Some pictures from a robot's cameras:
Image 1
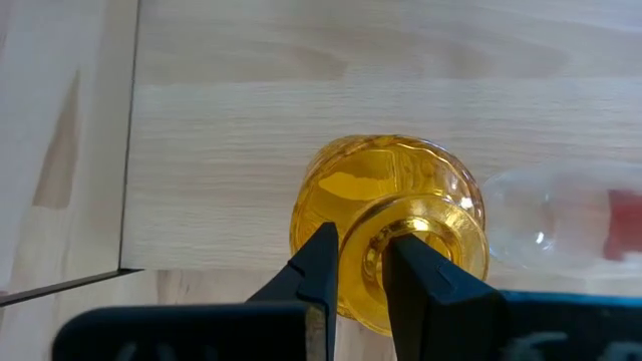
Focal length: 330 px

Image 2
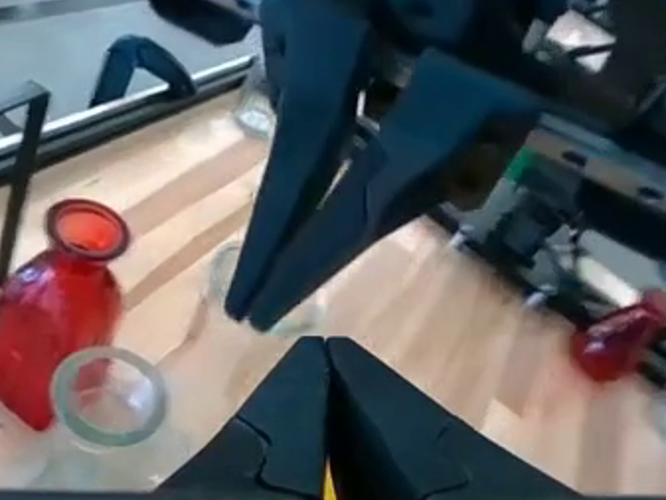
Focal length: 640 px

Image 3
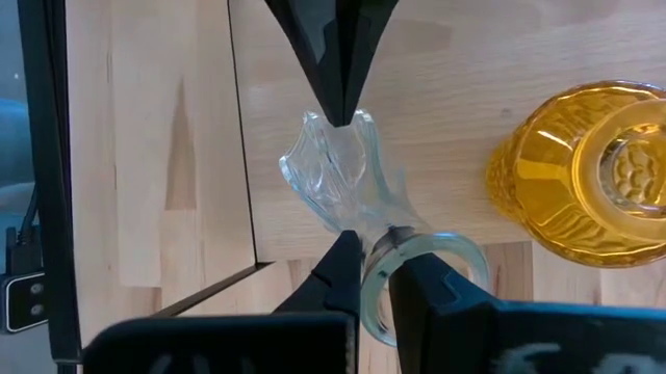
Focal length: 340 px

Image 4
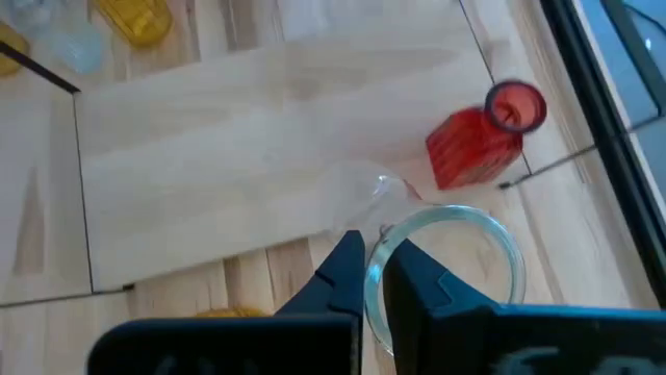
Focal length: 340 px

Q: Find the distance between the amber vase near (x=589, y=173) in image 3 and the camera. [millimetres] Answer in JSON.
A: {"estimate_mm": 113}
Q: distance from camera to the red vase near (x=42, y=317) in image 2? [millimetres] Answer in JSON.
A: {"estimate_mm": 275}
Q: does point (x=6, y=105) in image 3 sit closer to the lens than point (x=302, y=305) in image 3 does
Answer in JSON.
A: {"estimate": false}
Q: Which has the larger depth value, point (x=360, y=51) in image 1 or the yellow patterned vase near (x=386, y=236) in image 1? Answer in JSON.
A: {"estimate": "point (x=360, y=51) in image 1"}
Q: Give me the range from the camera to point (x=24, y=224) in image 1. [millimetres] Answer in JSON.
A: {"estimate_mm": 266}
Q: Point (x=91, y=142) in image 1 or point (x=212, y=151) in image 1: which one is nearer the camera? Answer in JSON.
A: {"estimate": "point (x=212, y=151) in image 1"}
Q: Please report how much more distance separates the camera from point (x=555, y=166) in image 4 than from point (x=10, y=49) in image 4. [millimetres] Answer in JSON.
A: {"estimate_mm": 89}
